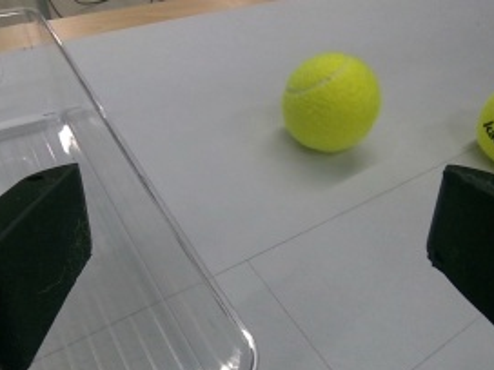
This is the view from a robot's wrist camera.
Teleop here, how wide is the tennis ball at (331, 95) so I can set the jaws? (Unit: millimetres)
Around 62 mm.
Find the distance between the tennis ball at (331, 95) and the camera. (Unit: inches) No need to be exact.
Around 10 in.
